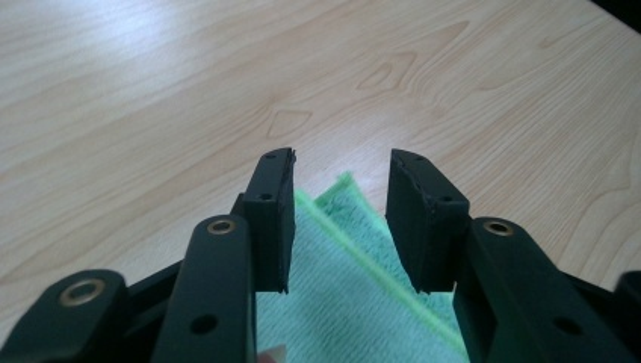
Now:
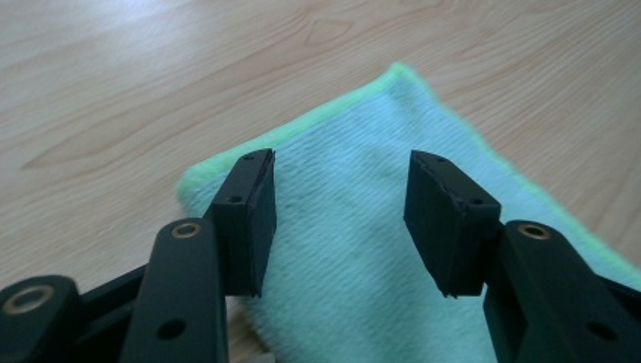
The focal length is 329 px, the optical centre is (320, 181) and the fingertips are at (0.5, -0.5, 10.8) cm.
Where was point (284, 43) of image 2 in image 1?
[247, 137]
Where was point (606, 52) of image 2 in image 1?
[547, 128]
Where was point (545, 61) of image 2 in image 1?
[490, 140]
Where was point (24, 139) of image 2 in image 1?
out of view
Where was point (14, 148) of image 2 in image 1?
out of view
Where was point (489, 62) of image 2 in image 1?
[438, 145]
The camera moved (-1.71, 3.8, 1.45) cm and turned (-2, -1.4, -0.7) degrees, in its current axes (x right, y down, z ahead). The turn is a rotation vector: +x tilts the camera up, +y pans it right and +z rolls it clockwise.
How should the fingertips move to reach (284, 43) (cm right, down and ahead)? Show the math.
In image 1: (247, 137)
Lens distortion: small
With the camera's turn undone = (247, 137) rotated by (2, 1.4, 0.7) degrees = (256, 125)
Shift in y = 125 - 43 = 82 px
Pixels from centre = 125 - 181 = -56 px
Depth = (focal length · move down - pixels from centre · move ahead) / shift = (329 · 3.8 - (-56) · 1.45) / 82 = (1250.2 - (-81.2)) / 82 = 1331.4 / 82 = 16.2 cm
Right of the camera = (x - centre x) · depth / focal length = (284 - 320) · 16.2 / 329 = -1.8 cm
Down from the camera = (y - centre y) · depth / focal length = (43 - 181) · 16.2 / 329 = -6.8 cm
From the fingertips = (right, down, depth) - fingertips = (-1.8, -6.8, 16.2) - (0.5, -0.5, 10.8) = (-2.3, -6.3, 5.4) cm
Would closing now pinch that exact spot? no
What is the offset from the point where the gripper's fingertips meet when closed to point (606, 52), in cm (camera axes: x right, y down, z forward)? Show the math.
In image 1: (547, 128)
Lens distortion: small
With the camera's turn undone = (547, 128) rotated by (2, 1.4, 0.7) degrees = (561, 118)
Shift in y = 118 - 52 = 66 px
Pixels from centre = 118 - 181 = -63 px
Depth = (focal length · move down - pixels from centre · move ahead) / shift = (329 · 3.8 - (-63) · 1.45) / 66 = (1250.2 - (-91.35)) / 66 = 1341.55 / 66 = 20.3 cm
Right of the camera ≈ 17.8 cm
Down from the camera ≈ -8.1 cm
From the fingertips = (right, down, depth) - fingertips = (17.8, -8.1, 20.3) - (0.5, -0.5, 10.8) = (17.3, -7.6, 9.5) cm
Would closing now pinch that exact spot? no
